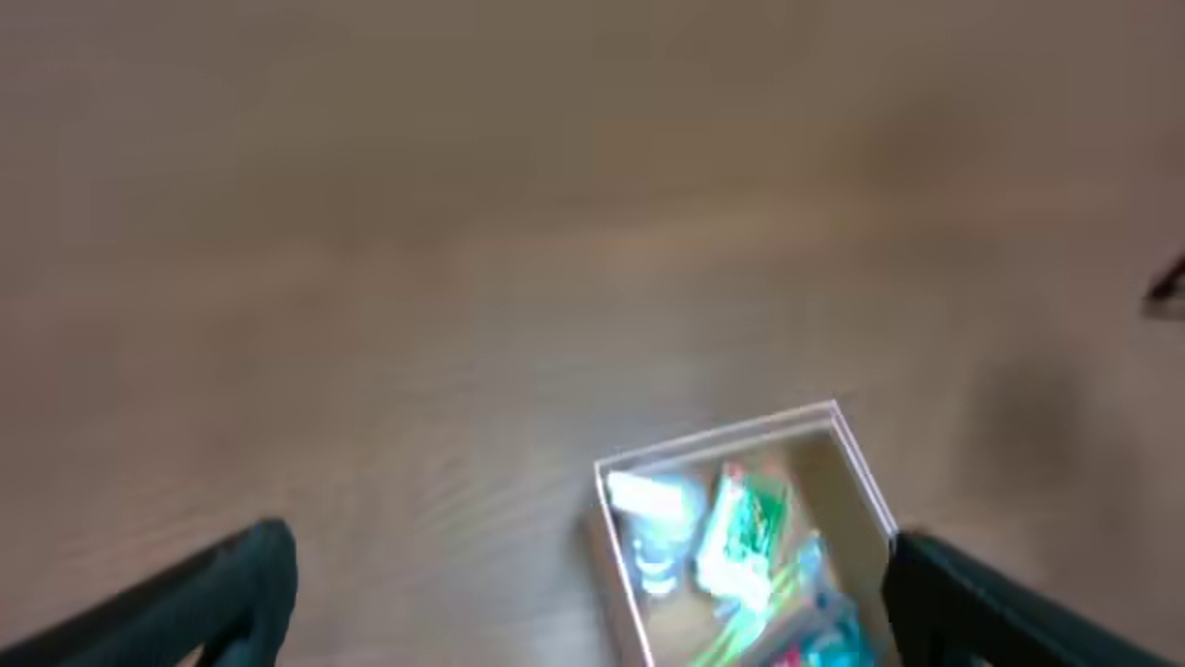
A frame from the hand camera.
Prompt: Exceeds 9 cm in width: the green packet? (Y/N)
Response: N

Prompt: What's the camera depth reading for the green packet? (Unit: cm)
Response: 46.5

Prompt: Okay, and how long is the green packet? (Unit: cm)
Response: 10.0

